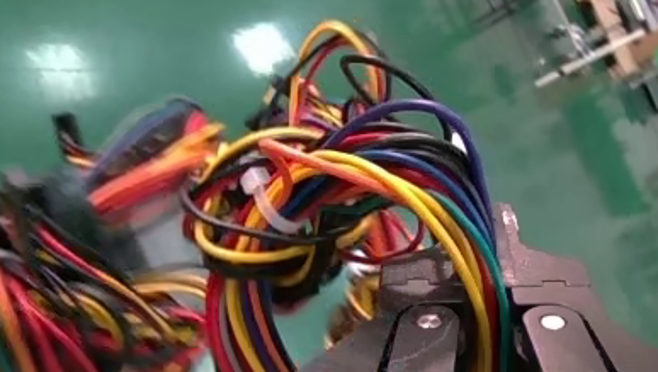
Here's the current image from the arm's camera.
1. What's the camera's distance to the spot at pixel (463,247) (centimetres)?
12.8
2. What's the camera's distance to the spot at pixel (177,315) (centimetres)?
23.3
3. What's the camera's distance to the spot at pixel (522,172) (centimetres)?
353.6
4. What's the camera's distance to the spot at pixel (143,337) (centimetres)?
21.7
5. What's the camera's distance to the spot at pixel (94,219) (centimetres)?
22.3
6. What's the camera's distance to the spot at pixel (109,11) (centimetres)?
187.9
